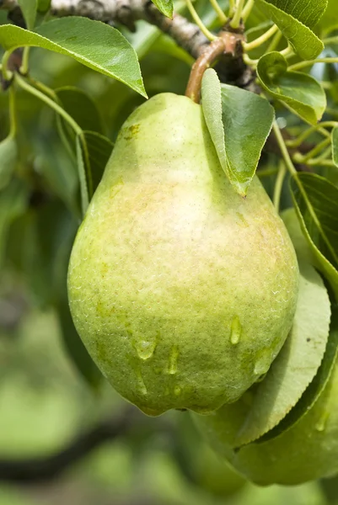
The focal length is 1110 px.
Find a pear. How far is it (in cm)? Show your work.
Pixel: (179, 268)
Endpoints: (157, 96), (197, 411)
Apparent size = √((197 − 157)² + (411 − 96)²) = 318 px
Real size ≈ 9.6 cm
Distance = focal length × real size / apparent size = 1110 × 9.6 / 318 = 33.5 cm
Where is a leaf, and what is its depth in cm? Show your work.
Pixel: (292, 359)
Endpoints: (246, 443), (322, 280)
Apparent size = √((322 − 246)² + (443 − 280)²) = 180 px
Real size ≈ 6.0 cm
Distance = focal length × real size / apparent size = 1110 × 6.0 / 180 = 37.0 cm
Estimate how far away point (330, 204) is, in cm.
39.2
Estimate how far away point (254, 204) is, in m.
0.35
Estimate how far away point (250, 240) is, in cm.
33.7
